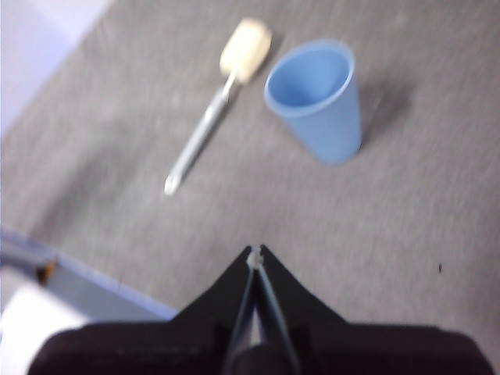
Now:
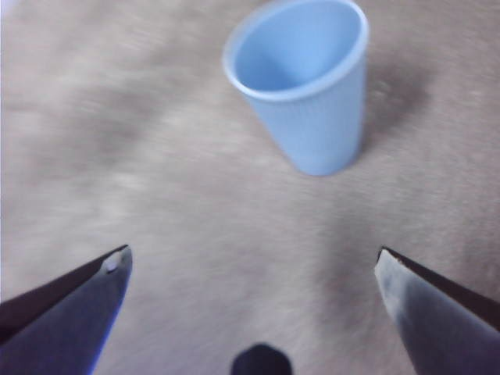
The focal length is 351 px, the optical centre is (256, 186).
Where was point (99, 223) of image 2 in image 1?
[178, 207]
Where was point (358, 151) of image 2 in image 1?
[361, 144]
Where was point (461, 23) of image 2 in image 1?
[436, 45]
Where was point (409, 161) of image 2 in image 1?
[396, 149]
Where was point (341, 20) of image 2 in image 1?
[339, 60]
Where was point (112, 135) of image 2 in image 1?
[179, 145]
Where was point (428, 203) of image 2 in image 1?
[408, 177]
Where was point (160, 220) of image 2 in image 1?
[222, 202]
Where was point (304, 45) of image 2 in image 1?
[316, 76]
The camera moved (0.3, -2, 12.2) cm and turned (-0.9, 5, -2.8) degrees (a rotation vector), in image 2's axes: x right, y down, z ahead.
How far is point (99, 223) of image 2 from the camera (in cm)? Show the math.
Match in image 1: (178, 207)
Lens distortion: small
Without the rotation = (178, 207) rotated by (0.9, -5, 2.8) degrees = (144, 197)
Disparity in x = 144 − 99 = 45 px
Pixels from centre = 144 − 256 = -112 px
Depth = (focal length × move right − pixels from centre × move ahead) / disparity = (351 × 0.3 − (-112) × 12.2) / 45 = (105.3 − (-1366.4)) / 45 = 1471.7 / 45 = 32.7 cm
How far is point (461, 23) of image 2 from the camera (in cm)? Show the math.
Match in image 1: (436, 45)
Lens distortion: small
Without the rotation = (436, 45) rotated by (0.9, -5, 2.8) degrees = (406, 52)
Disparity in x = 406 − 461 = -55 px
Pixels from centre = 406 − 256 = 150 px
Depth = (focal length × move right − pixels from centre × move ahead) / disparity = (351 × 0.3 − 150 × 12.2) / (-55) = (105.3 − 1830) / (-55) = -1724.7 / (-55) = 31.4 cm
